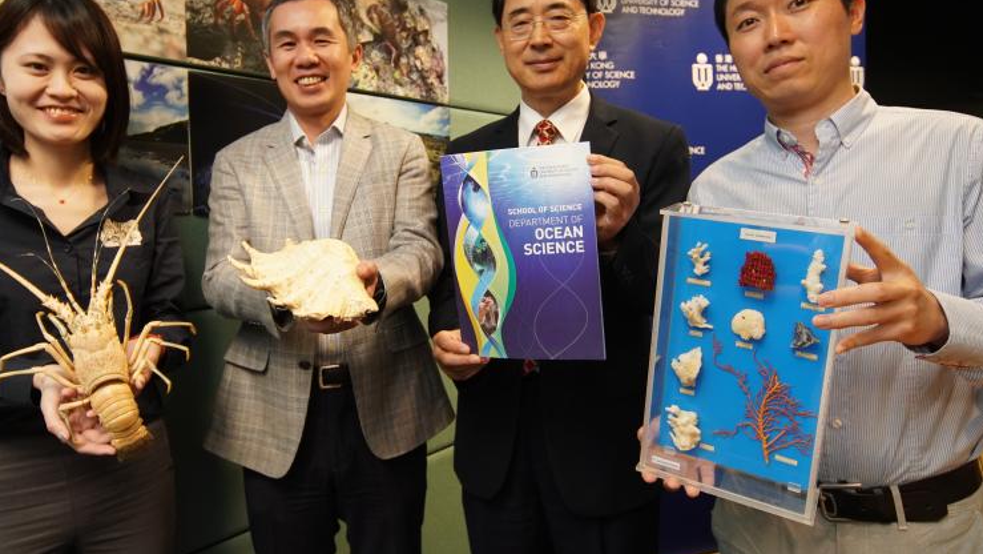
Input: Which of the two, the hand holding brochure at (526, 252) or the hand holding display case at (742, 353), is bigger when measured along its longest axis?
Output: The hand holding display case
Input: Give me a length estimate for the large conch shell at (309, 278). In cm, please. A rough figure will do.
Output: 23 cm
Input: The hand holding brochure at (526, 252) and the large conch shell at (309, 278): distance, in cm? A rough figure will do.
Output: 32 cm
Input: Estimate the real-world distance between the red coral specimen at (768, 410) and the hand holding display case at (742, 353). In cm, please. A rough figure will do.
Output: 7 cm
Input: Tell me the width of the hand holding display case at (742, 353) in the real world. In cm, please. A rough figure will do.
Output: 22 cm
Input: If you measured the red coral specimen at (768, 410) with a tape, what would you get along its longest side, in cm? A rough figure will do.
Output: 17 cm
